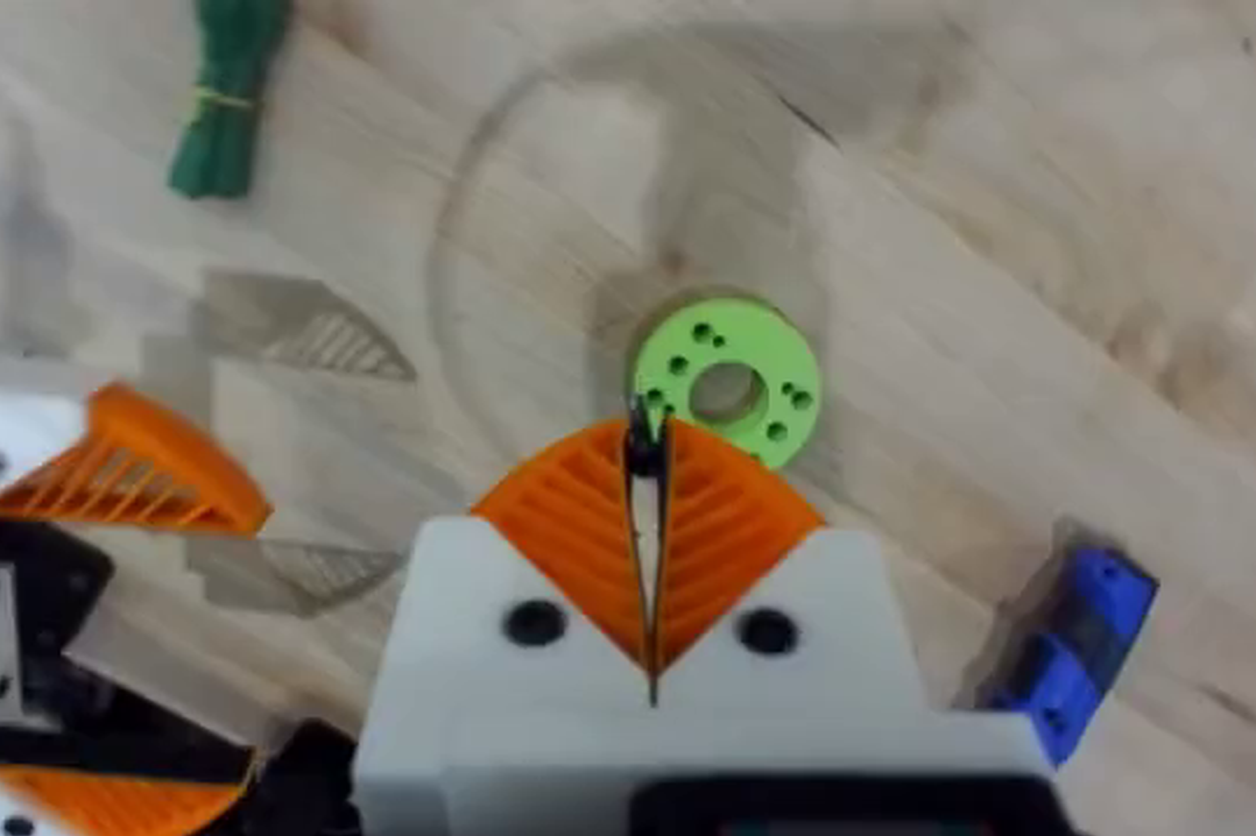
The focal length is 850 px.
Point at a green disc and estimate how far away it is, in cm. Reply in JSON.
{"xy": [725, 383], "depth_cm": 41.4}
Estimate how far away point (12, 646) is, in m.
0.31
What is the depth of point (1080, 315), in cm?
41.0
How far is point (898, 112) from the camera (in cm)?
37.7
